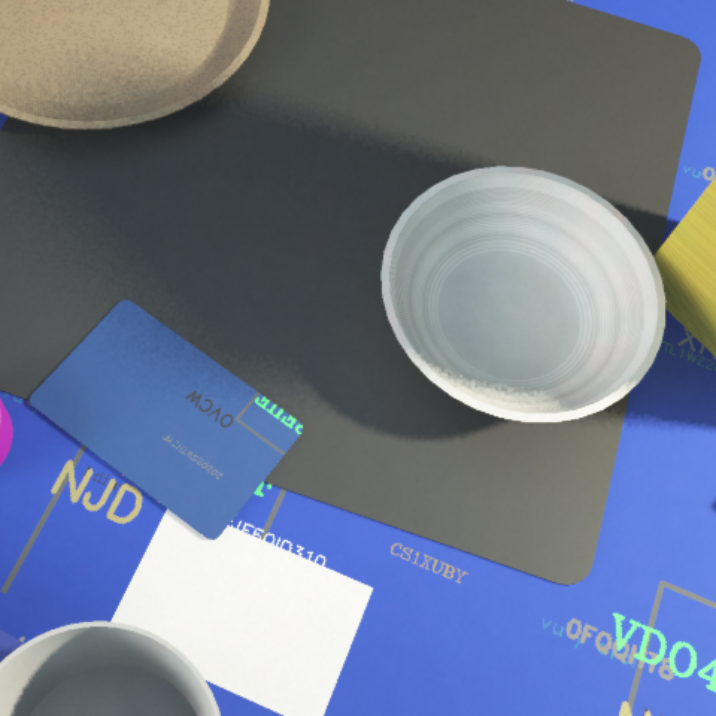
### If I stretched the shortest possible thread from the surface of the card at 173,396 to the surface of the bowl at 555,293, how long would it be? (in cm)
4.7

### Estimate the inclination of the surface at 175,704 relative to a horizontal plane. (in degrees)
0

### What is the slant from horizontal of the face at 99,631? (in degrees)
83

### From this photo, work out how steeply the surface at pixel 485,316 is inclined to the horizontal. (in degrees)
0

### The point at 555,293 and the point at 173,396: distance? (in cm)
15.4

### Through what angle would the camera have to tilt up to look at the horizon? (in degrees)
65

